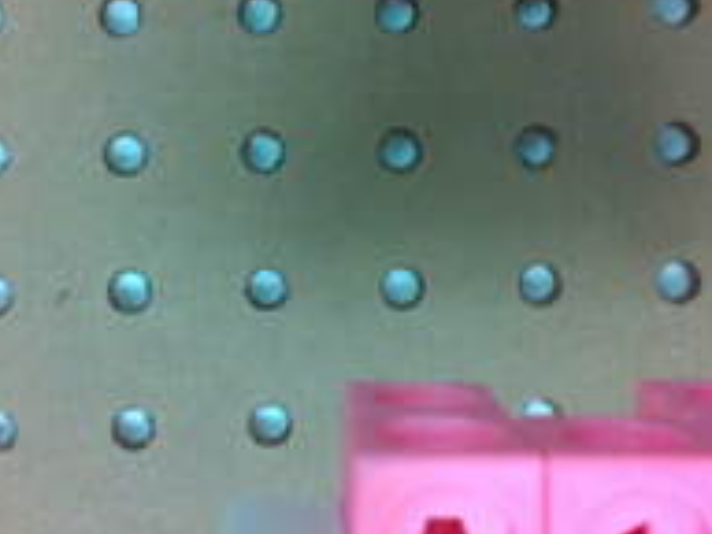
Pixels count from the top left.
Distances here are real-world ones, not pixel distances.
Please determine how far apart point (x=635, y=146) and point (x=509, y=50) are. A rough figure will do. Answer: Around 1 inch.
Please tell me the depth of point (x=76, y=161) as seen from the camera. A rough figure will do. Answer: Around 8 inches.
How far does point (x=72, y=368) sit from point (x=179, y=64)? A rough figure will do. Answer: Around 2 inches.
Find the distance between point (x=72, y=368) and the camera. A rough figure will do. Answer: Around 8 inches.
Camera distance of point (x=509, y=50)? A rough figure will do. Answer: Around 8 inches.
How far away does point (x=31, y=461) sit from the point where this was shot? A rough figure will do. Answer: Around 8 inches.
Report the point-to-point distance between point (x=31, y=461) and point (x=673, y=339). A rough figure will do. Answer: Around 5 inches.
